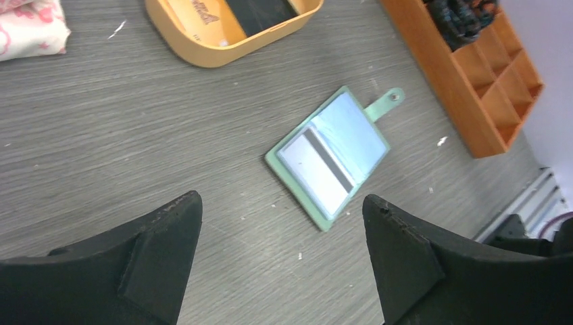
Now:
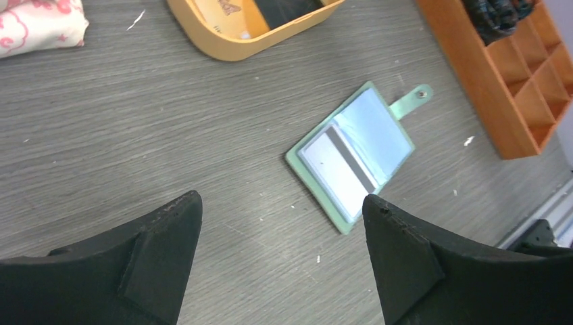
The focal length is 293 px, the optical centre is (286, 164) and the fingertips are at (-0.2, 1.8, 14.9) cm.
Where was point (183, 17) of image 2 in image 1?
[163, 27]
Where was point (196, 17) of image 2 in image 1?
[176, 26]
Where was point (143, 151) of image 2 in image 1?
[125, 154]
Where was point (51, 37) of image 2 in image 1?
[33, 45]
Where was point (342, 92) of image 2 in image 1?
[318, 96]
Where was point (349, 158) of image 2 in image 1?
[326, 158]
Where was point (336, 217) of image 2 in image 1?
[316, 215]
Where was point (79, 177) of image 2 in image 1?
[61, 179]
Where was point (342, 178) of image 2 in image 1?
[321, 177]
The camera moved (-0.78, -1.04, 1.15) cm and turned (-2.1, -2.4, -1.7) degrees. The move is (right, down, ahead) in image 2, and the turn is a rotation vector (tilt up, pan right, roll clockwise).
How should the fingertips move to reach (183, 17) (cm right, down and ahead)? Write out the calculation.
In image 1: (163, 27)
Lens distortion: small
Corrected for the turn = (163, 27) rotated by (2.1, 2.4, 1.7) degrees = (179, 13)
Disparity in x = 179 - 183 = -4 px, too small to triangulate
Depth by eye: about 24.2 cm
Right of the camera = (x - centre x) * depth / focal length = (183 - 286) * 24.2 / 293 = -8.5 cm
Down from the camera = (y - centre y) * depth / focal length = (17 - 164) * 24.2 / 293 = -12.1 cm
Offset = (right, down, depth) - fingertips = (-8.5, -12.1, 24.2) - (-0.2, 1.8, 14.9) = (-8.3, -13.9, 9.3) cm
Would the fingertips close on that exact spot? no
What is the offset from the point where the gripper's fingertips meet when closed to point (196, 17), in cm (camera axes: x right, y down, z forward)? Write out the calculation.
In image 1: (176, 26)
Lens distortion: small
Corrected for the turn = (176, 26) rotated by (2.1, 2.4, 1.7) degrees = (192, 12)
Disparity in y = 12 - 17 = -5 px, too small to triangulate
Depth by eye: about 22.6 cm
Right of the camera = (x - centre x) * depth / focal length = (196 - 286) * 22.6 / 293 = -6.9 cm
Down from the camera = (y - centre y) * depth / focal length = (17 - 164) * 22.6 / 293 = -11.3 cm
Offset = (right, down, depth) - fingertips = (-6.9, -11.3, 22.6) - (-0.2, 1.8, 14.9) = (-6.7, -13.1, 7.7) cm
Would the fingertips close on that exact spot? no
